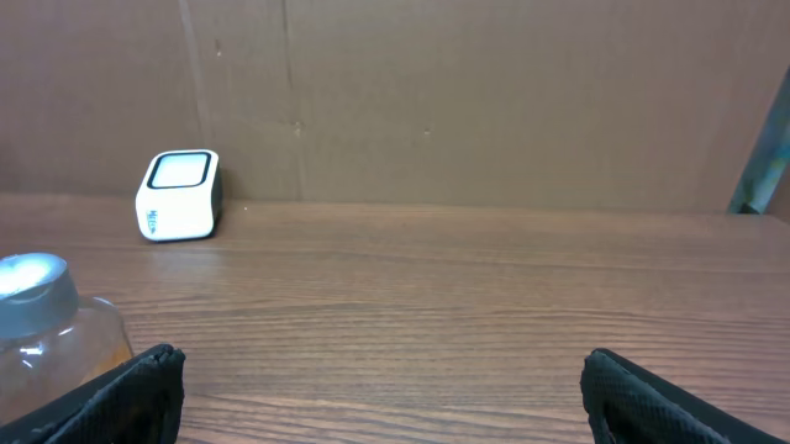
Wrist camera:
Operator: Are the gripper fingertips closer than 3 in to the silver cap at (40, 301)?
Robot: no
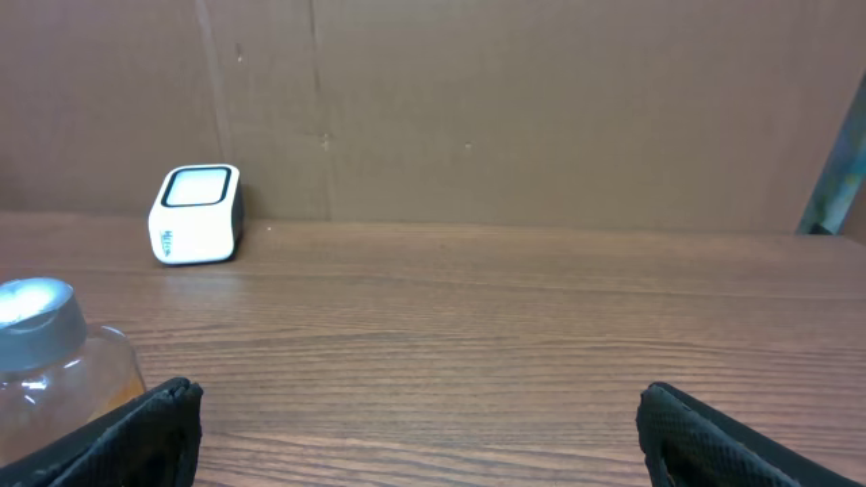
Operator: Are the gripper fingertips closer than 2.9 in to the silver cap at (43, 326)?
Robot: no
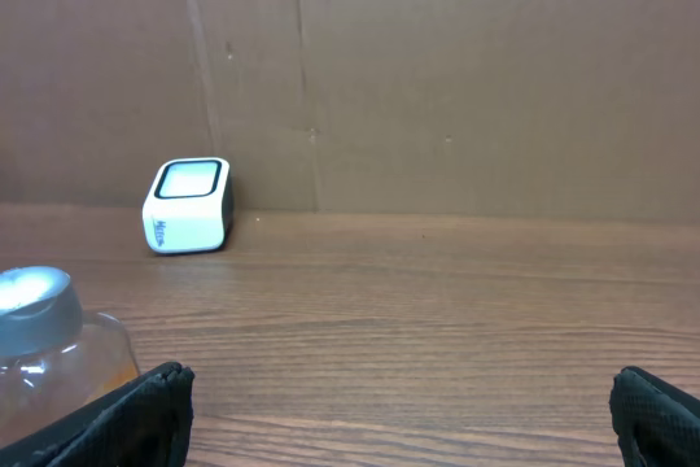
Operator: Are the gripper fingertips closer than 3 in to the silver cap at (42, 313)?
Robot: no
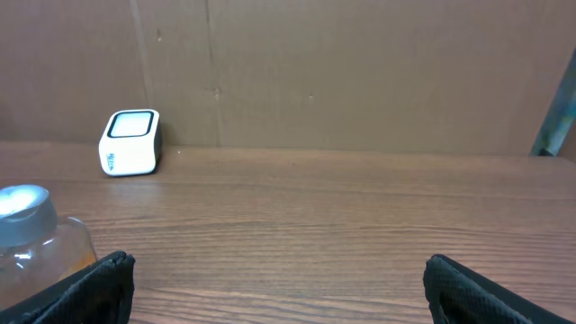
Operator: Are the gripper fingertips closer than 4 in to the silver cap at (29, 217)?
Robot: no
